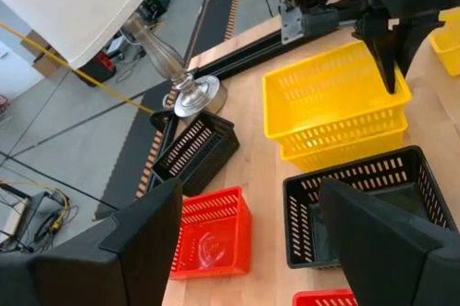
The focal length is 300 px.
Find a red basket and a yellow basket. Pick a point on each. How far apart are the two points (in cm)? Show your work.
Red basket: at (213, 250), depth ≈ 43.8 cm
Yellow basket: at (329, 105), depth ≈ 44.3 cm
Difference in the image plane ≈ 27.4 cm
Depth difference = 44.3 - 43.8 = 0.5 cm
Straight-line distance = √(difference in the image plane² + depth difference²) = √(27.4² + 0.5²) = 27.4 cm
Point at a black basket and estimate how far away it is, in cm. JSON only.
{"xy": [205, 136], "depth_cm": 59.9}
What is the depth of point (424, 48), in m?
0.451
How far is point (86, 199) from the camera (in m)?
2.542
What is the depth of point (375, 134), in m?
0.344
